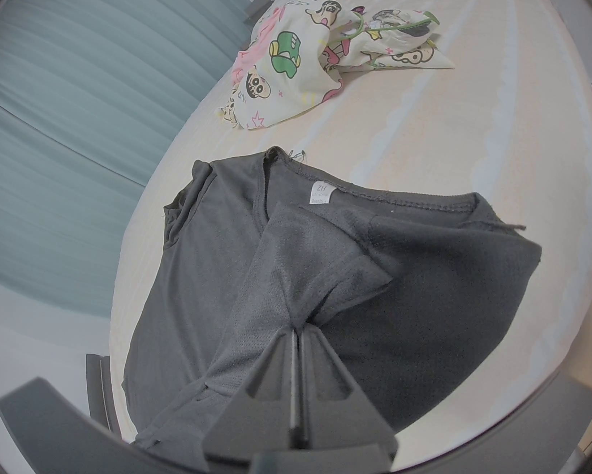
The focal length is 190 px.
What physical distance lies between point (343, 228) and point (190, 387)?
0.20 meters

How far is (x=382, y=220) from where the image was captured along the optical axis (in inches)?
3.60

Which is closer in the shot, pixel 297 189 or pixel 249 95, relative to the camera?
pixel 297 189

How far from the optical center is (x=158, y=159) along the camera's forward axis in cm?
115.0

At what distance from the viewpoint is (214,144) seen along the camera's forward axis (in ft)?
1.12

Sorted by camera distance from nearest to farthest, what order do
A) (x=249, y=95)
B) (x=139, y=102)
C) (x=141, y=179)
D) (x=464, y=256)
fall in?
(x=464, y=256) < (x=249, y=95) < (x=139, y=102) < (x=141, y=179)

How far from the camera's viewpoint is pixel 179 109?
1046mm

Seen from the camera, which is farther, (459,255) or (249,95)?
(249,95)

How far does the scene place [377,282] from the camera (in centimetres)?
8.8

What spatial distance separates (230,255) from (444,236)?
0.17 meters

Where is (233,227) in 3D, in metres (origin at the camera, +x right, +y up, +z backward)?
(-0.063, 0.010, -0.184)

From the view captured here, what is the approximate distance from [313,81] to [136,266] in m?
0.61

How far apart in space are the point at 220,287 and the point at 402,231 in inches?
6.18

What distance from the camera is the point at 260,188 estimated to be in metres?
0.18

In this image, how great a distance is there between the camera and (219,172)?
235 mm

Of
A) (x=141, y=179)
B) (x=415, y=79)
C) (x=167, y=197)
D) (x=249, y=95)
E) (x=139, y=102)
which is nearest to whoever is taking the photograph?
(x=415, y=79)

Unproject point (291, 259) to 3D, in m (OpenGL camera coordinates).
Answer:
(-0.003, -0.014, -0.113)

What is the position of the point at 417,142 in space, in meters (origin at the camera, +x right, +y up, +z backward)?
(0.084, 0.064, -0.107)

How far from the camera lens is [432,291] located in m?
0.07

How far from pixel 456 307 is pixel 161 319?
12.59 inches

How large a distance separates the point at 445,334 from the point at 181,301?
0.25 metres

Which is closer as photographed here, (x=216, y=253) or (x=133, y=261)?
(x=216, y=253)

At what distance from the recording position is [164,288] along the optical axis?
0.23 m
